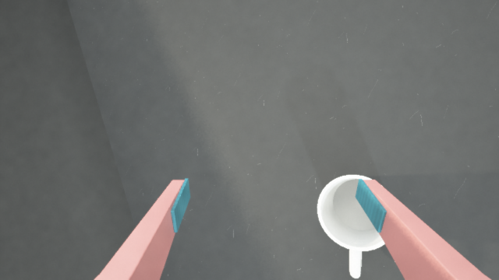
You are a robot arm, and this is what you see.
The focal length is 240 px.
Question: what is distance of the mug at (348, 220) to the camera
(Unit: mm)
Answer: Looking through the camera, the mug at (348, 220) is about 317 millimeters away.

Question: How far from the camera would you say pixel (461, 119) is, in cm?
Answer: The range from the camera to pixel (461, 119) is 28.5 centimeters.

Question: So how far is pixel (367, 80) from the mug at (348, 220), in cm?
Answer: The actual distance between pixel (367, 80) and the mug at (348, 220) is close to 19.1 centimeters.

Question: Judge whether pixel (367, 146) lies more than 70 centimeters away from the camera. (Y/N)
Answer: N

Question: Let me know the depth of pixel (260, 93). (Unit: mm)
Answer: In this image, the depth of pixel (260, 93) is roughly 408 millimeters.

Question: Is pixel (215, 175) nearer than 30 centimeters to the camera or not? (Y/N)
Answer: N

